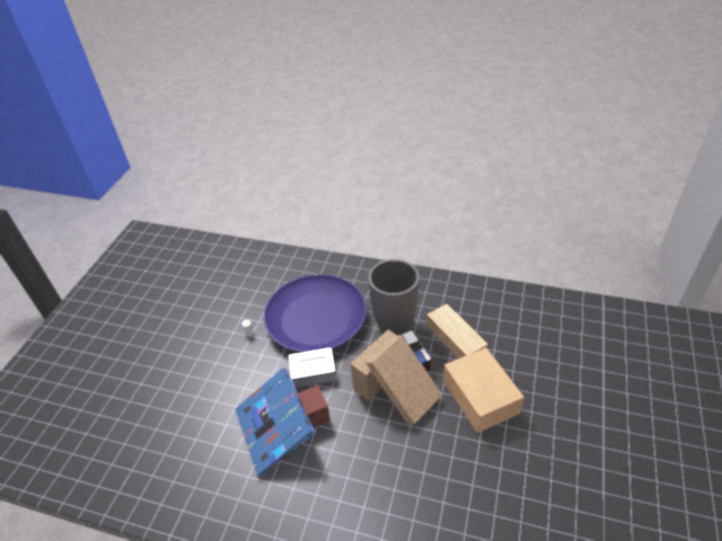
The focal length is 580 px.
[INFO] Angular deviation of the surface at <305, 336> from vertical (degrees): 90
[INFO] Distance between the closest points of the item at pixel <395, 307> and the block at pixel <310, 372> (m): 0.101
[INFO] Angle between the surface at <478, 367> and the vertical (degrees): 90
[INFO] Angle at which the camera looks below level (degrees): 45
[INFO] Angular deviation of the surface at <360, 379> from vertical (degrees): 1
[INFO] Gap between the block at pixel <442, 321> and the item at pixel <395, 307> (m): 0.023
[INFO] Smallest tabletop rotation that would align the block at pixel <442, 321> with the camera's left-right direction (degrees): 58
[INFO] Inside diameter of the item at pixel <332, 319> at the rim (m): 0.197
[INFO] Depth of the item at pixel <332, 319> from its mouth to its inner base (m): 0.022
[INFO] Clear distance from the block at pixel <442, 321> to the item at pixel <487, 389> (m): 0.010
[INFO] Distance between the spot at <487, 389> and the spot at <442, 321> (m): 0.176
